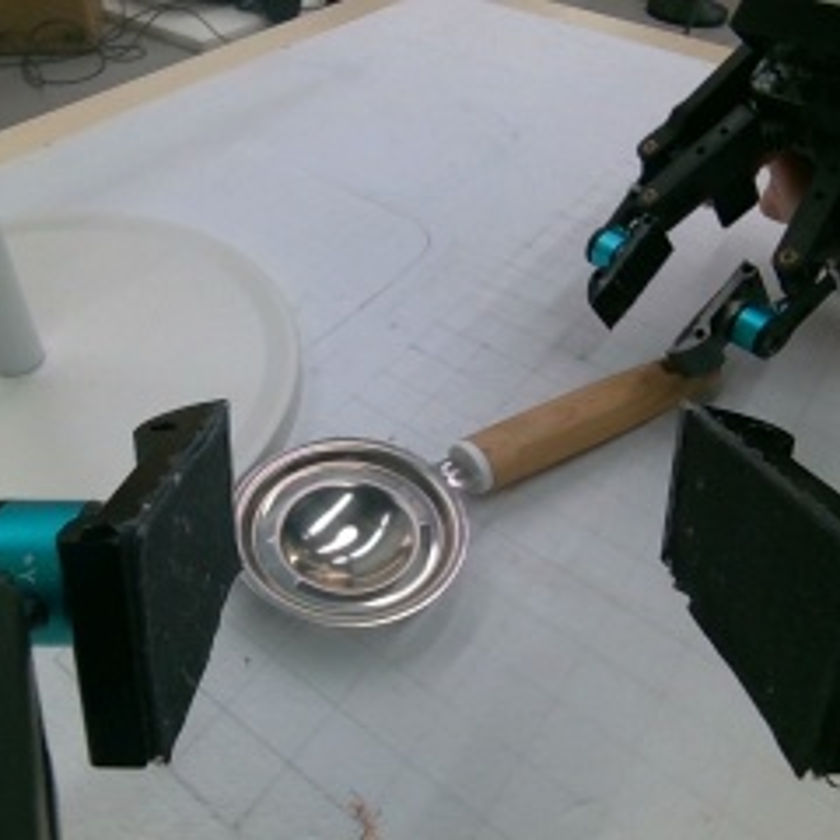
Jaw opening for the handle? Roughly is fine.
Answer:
2 cm.
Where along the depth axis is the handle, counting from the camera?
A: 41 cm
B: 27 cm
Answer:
B
